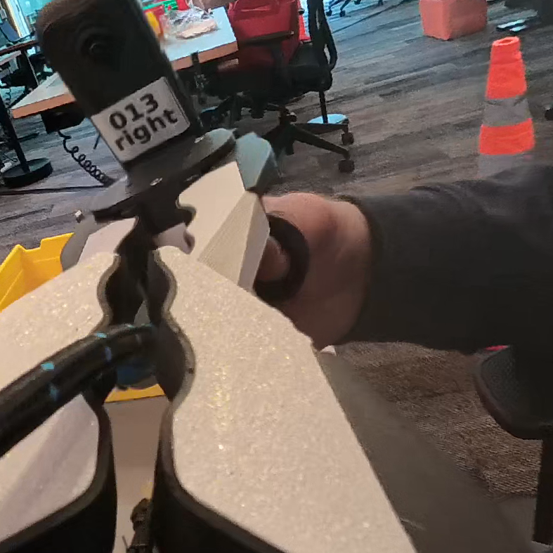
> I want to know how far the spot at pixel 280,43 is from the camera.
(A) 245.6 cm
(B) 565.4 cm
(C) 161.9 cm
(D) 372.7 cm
A
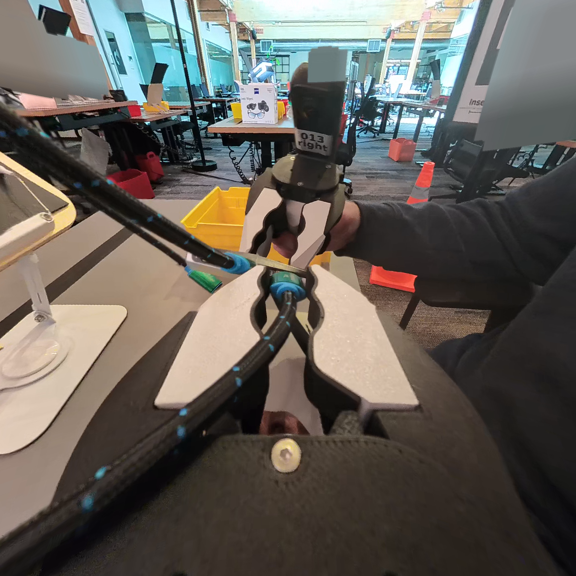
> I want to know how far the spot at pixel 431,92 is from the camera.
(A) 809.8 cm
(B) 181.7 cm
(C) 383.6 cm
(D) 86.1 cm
C
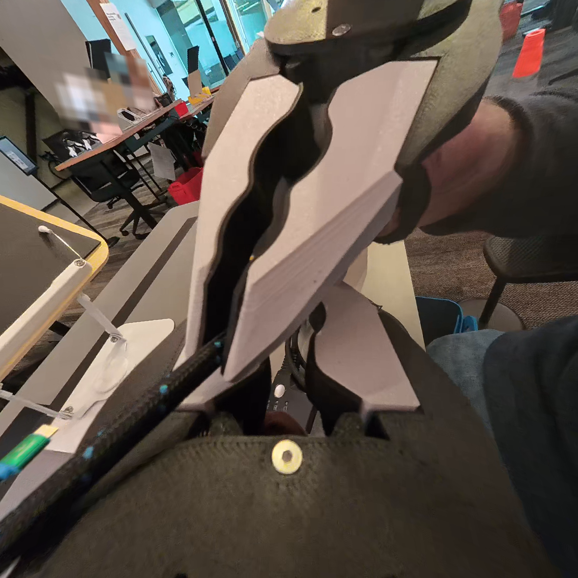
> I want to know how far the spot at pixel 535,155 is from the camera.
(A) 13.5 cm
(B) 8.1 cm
A
